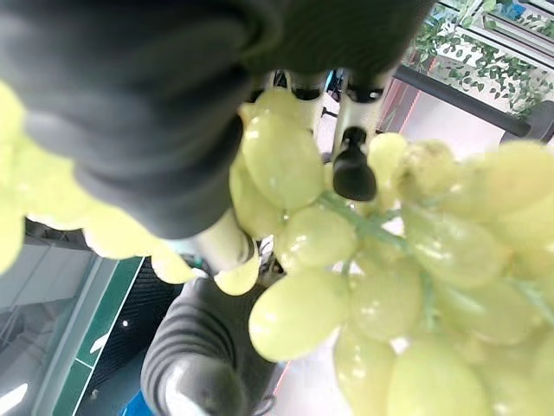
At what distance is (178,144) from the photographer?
5.0cm

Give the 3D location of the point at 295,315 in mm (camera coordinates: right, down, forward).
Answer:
(11, 32, 93)

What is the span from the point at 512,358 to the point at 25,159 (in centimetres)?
15.1

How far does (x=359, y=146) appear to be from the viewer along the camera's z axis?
10.9 centimetres

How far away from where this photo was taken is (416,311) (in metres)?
0.089

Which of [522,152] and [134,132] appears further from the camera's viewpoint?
[522,152]

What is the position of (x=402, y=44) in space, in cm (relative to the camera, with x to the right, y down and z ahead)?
(3.4, -4.3, 6.7)

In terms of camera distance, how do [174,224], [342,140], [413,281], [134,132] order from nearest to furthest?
[134,132], [174,224], [413,281], [342,140]

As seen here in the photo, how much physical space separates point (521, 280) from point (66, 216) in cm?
13.9

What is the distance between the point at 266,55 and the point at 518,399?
111 mm

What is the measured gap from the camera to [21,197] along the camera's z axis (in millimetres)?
80

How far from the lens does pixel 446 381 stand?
78 millimetres

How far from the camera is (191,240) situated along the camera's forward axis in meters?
0.074

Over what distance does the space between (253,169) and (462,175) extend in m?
0.067

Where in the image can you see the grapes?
(389, 286)

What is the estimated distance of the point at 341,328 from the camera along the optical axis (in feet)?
0.323

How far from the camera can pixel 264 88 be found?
11.0 centimetres

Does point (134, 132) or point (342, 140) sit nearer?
point (134, 132)
